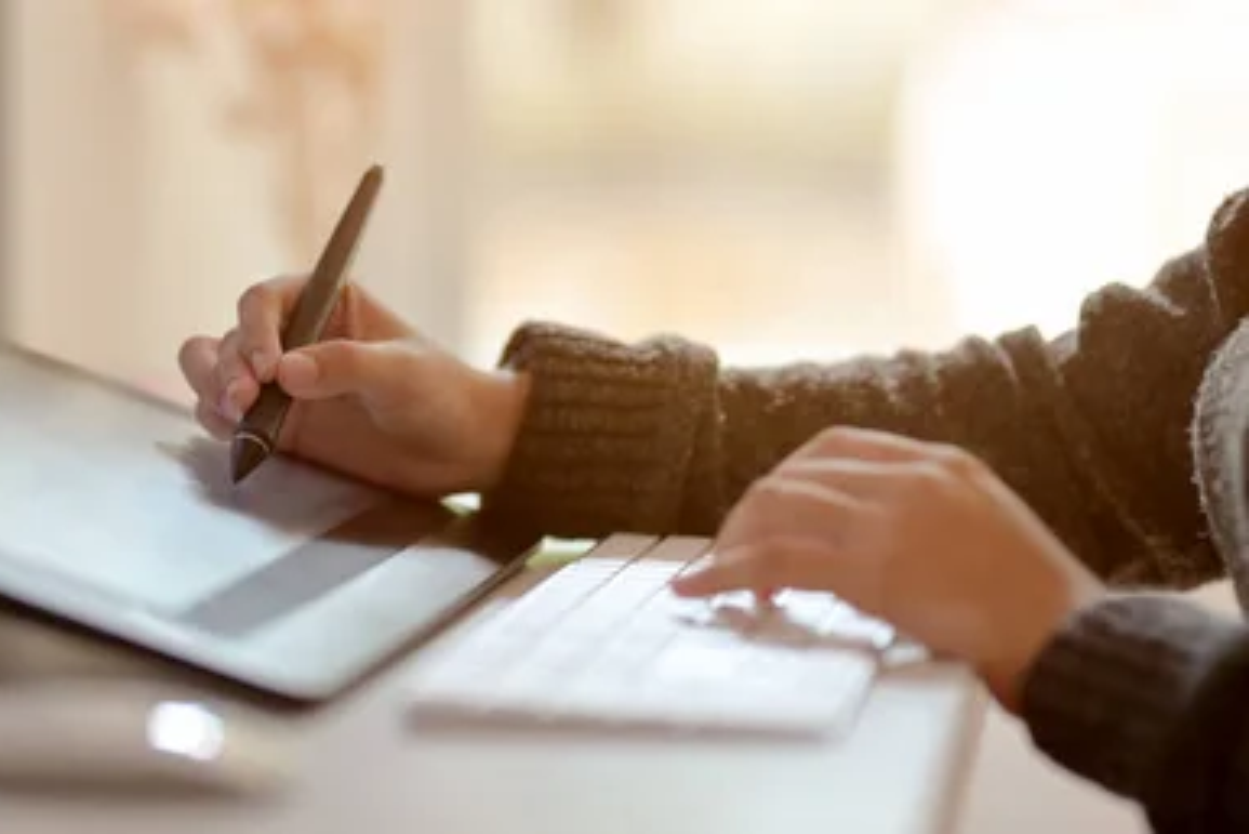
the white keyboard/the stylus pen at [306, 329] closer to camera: white keyboard
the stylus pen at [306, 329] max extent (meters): 0.13
